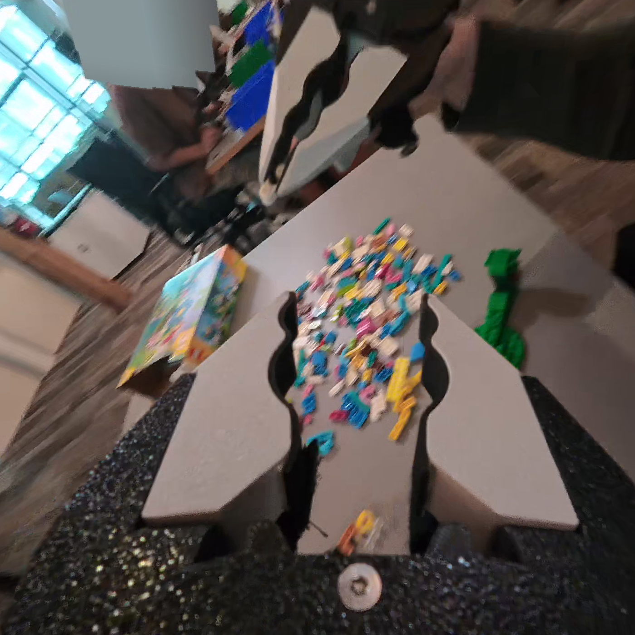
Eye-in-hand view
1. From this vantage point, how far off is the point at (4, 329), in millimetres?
4122
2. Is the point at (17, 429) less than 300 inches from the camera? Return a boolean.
True
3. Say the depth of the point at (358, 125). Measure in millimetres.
208
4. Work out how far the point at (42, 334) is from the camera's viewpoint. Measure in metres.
4.422
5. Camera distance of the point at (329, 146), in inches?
8.3
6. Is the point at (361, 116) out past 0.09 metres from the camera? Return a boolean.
True
